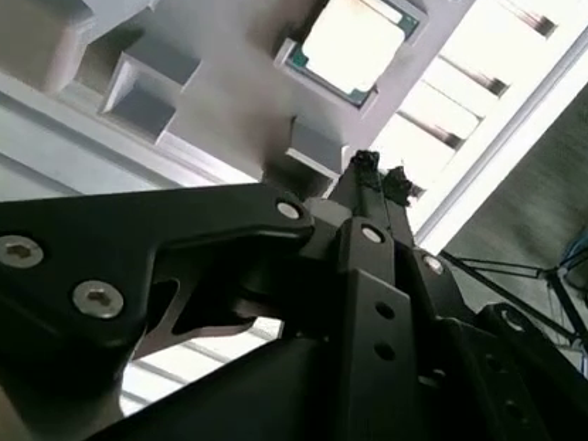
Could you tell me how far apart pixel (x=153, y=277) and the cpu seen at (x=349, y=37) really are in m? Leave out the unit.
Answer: 0.226
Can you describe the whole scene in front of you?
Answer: Your black gripper, held together with silvery screws, fills much of the lower part of the view. Beyond it is a grey moulded fixture with raised blocks and a shiny square piece set into it, with pale slotted strips alongside. At the right there is a darker grey area with a thin black frame-like structure.
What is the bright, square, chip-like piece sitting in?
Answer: A recess in a grey fixture
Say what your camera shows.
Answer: A black gripper with metal screws reaches over a grey fixture that holds a bright, square, chip-like piece.
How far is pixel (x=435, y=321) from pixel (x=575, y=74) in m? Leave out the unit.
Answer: 0.266
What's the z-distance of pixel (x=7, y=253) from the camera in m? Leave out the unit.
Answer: 0.075
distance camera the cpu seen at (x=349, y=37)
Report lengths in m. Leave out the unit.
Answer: 0.288
